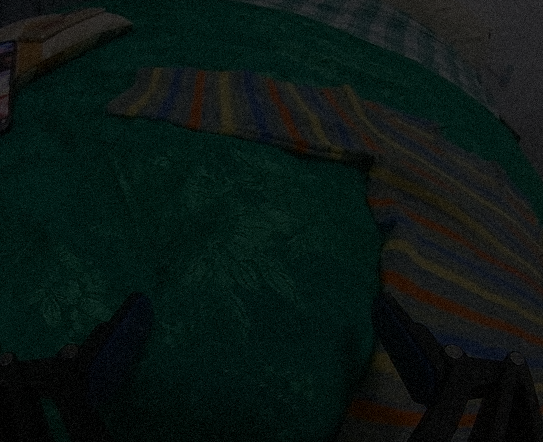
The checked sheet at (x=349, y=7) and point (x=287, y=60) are 1.110 m apart.
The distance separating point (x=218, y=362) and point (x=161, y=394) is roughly 0.031 m.
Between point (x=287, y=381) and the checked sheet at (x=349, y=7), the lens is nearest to point (x=287, y=381).
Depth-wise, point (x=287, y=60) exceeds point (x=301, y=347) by 0.218 m.
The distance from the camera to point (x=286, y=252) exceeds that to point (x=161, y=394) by 0.061 m.
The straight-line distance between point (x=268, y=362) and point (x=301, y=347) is 0.019 m.
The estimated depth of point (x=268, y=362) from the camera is 0.112 m.
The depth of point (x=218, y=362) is 0.107 m.
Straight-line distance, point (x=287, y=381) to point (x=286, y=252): 0.072 m.
